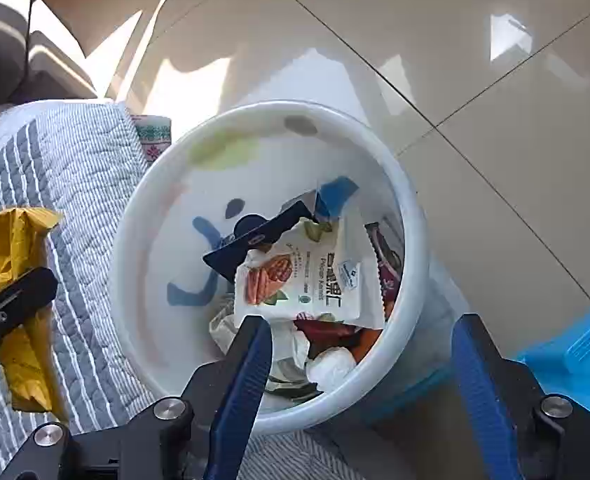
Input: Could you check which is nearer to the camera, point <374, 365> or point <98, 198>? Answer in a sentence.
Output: Between point <374, 365> and point <98, 198>, the one more in the foreground is point <374, 365>.
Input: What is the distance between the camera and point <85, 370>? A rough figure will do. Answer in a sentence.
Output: Point <85, 370> lies at roughly 299 mm from the camera.
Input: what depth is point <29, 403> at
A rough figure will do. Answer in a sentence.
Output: The distance between the lens and point <29, 403> is 197 mm.
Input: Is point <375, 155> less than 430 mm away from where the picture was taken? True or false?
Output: true
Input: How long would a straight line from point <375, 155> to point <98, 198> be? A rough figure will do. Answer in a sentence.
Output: The distance from point <375, 155> to point <98, 198> is 250 mm.
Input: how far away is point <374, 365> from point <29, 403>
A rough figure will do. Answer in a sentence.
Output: Measured point to point, point <29, 403> and point <374, 365> are 190 mm apart.
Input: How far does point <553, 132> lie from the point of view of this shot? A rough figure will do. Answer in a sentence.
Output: From the viewpoint of this photo, point <553, 132> is 478 mm away.
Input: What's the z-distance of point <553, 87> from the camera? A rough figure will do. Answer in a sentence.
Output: From where the picture was taken, point <553, 87> is about 493 mm away.
